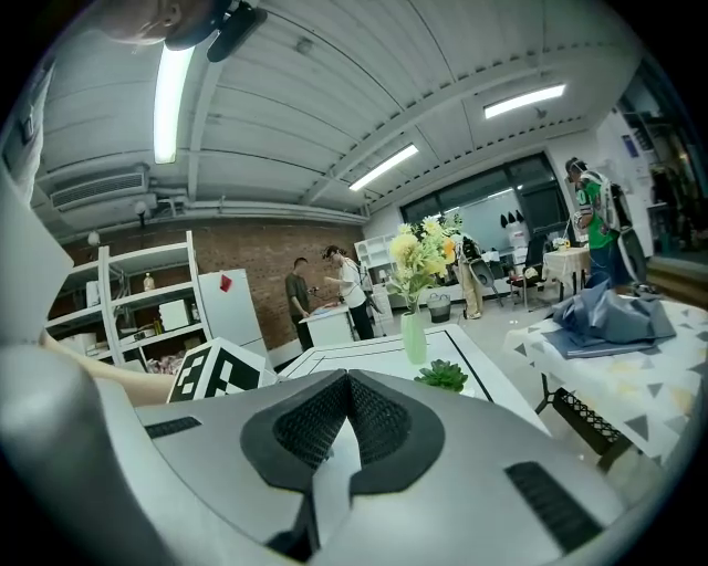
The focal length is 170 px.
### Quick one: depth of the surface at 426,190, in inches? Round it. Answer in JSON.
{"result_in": 129}

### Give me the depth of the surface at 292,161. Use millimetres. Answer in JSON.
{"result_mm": 1966}

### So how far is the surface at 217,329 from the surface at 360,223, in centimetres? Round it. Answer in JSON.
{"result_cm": 397}

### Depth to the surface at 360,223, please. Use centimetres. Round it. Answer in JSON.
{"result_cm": 432}

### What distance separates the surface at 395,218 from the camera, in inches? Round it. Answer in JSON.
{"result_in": 150}

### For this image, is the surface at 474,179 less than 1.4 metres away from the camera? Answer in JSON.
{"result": false}

